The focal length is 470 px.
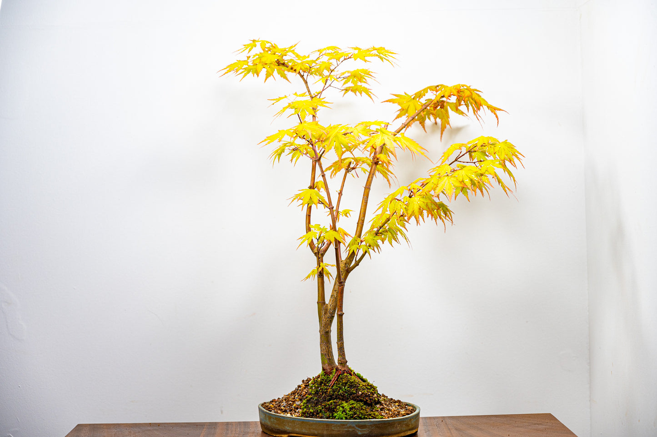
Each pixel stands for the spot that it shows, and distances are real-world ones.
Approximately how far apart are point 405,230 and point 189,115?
797 millimetres

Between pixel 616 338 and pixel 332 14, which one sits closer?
pixel 616 338

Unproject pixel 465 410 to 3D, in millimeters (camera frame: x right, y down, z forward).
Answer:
(422, 589, 1448)

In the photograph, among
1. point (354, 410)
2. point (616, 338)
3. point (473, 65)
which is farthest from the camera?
point (473, 65)

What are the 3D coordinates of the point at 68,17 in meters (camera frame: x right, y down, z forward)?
(-0.85, -0.66, 1.54)

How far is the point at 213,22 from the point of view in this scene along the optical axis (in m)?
1.54

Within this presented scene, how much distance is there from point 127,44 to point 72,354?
1.00 metres

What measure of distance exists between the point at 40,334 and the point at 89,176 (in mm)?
509

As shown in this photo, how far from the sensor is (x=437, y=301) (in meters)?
1.48

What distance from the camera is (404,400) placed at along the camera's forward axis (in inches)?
57.2

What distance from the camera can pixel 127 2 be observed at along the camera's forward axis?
1.55 m

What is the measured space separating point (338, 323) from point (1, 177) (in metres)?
1.18

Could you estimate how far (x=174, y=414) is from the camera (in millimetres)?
1449

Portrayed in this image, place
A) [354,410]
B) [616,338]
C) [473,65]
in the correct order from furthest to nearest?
[473,65]
[616,338]
[354,410]

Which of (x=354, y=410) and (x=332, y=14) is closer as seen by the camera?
(x=354, y=410)

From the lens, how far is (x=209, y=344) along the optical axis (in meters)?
1.47

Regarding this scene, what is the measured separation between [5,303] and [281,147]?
40.1 inches

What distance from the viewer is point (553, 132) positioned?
150 cm

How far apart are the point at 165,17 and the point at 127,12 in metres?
0.13

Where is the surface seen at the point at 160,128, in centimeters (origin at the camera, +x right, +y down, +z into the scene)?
(-54, -29, 153)

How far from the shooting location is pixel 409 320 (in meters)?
1.48

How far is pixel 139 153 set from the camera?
59.7 inches

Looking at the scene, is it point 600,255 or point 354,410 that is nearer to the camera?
point 354,410
